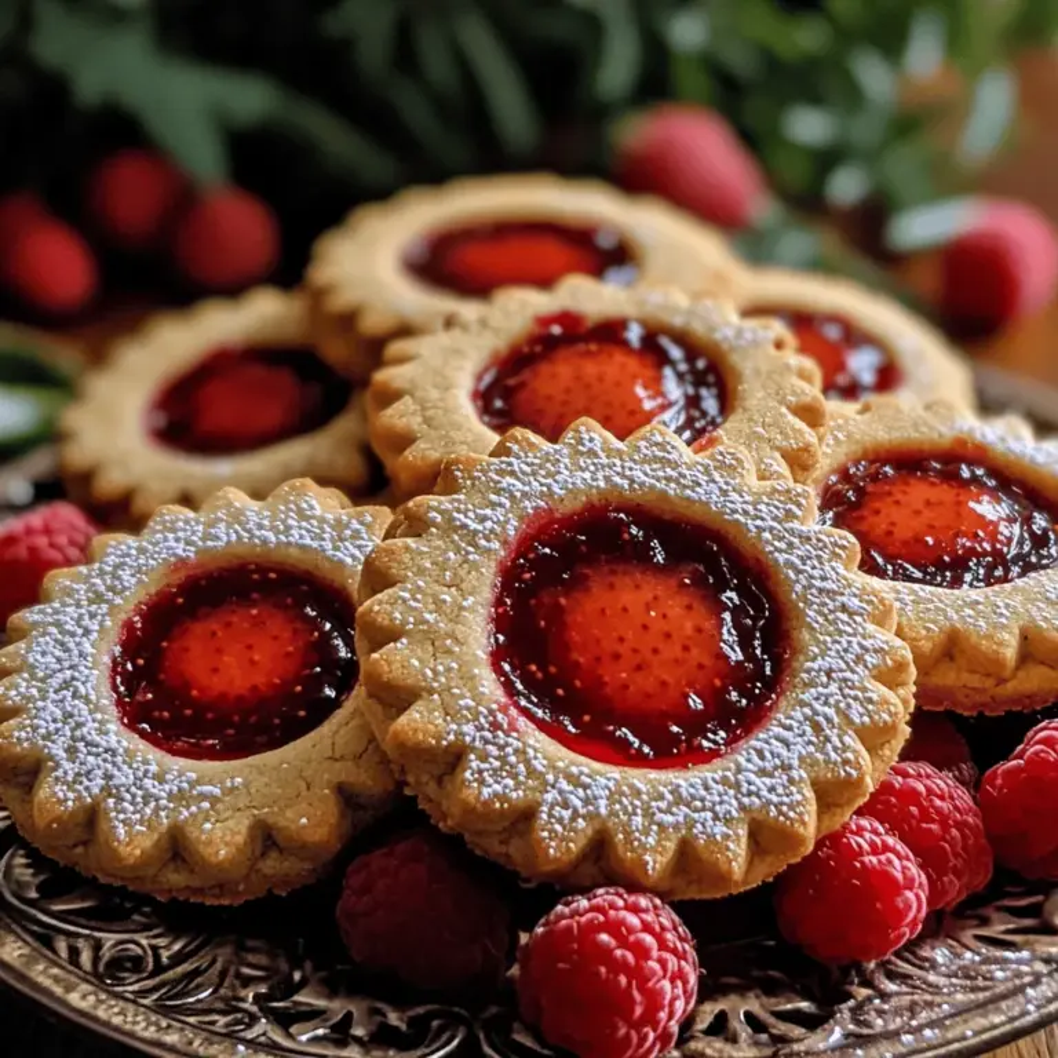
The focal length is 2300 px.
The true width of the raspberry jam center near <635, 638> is 35 mm.
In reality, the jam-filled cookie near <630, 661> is 65 mm wide.
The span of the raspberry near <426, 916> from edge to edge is 20 mm.
